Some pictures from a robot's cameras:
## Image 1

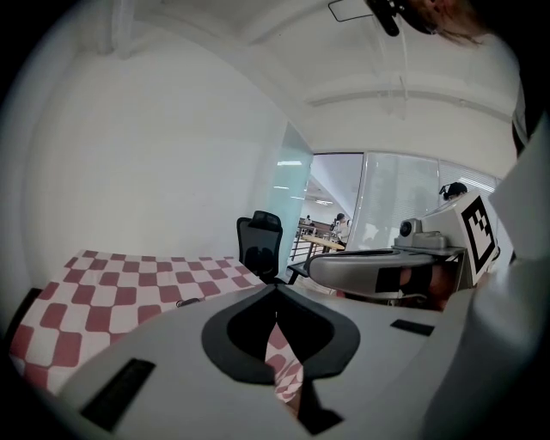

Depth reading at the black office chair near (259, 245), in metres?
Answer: ~1.27 metres.
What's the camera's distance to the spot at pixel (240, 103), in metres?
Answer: ~1.06 metres.
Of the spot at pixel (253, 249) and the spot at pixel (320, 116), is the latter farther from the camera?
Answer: Yes.
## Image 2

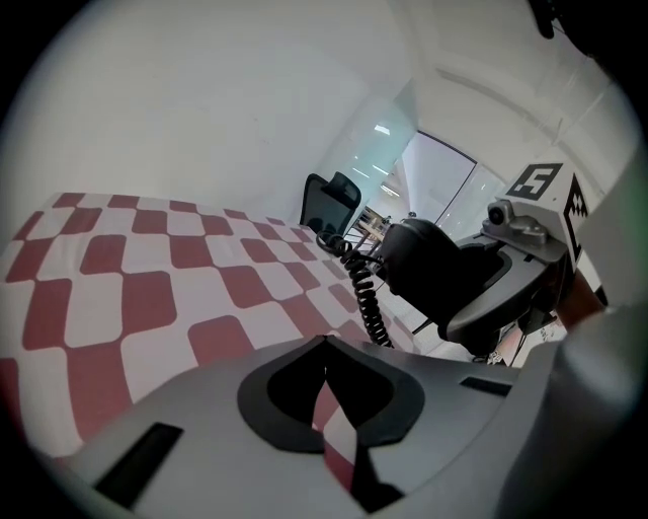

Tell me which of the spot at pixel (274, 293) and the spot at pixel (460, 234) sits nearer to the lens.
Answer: The spot at pixel (274, 293).
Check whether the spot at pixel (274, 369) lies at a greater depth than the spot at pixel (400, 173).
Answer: No.
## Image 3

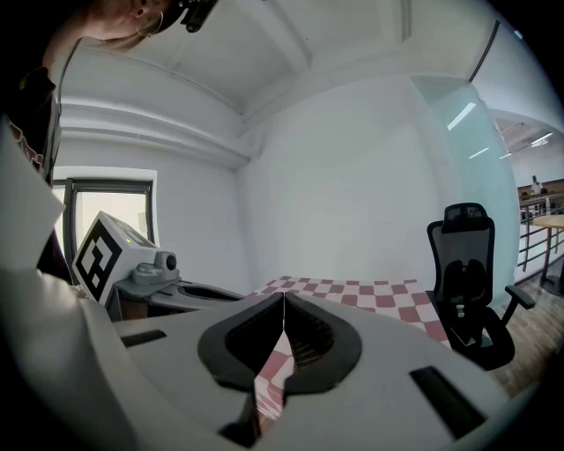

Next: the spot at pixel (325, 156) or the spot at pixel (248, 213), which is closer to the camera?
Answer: The spot at pixel (325, 156).
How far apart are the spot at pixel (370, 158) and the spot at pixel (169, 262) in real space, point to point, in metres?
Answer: ~1.38 metres.
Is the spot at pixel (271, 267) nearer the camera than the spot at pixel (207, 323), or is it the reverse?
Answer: The spot at pixel (207, 323).
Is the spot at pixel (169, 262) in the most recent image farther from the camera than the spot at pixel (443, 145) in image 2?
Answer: No.
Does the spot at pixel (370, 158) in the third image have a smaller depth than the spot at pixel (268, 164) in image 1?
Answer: Yes.
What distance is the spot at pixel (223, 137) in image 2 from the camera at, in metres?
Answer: ~0.57 metres.
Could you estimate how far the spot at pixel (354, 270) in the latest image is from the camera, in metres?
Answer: ~1.11 metres.
